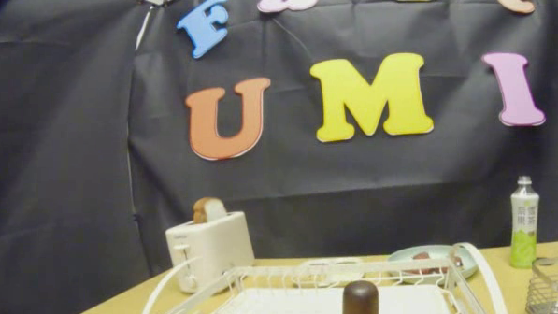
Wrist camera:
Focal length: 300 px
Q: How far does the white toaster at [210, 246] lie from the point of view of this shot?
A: roughly 56.5 cm
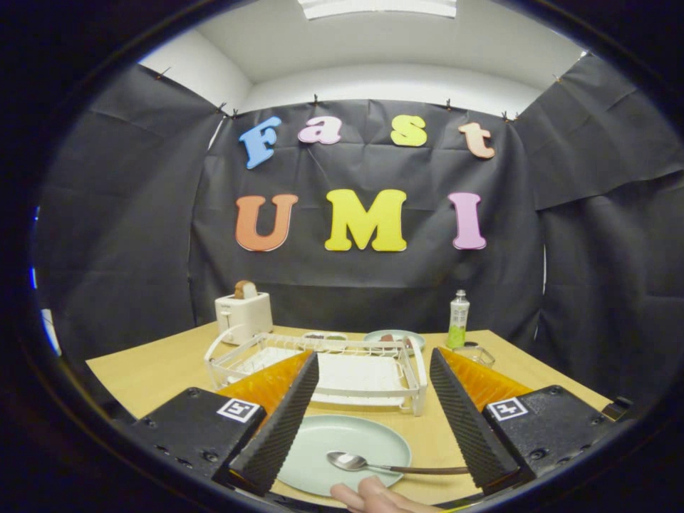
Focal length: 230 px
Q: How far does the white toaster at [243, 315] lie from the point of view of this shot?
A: roughly 60.2 cm
